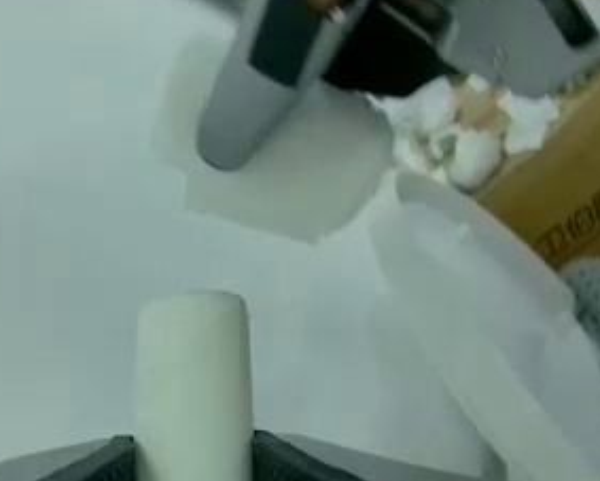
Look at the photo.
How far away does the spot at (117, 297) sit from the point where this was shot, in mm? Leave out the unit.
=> 210
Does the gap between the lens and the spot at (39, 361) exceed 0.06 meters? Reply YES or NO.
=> YES
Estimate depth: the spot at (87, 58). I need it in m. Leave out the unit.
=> 0.368
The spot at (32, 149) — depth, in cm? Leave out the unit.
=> 21.8
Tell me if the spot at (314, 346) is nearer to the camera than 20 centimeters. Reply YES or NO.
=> NO
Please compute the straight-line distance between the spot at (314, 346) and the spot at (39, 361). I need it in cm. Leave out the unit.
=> 24.3
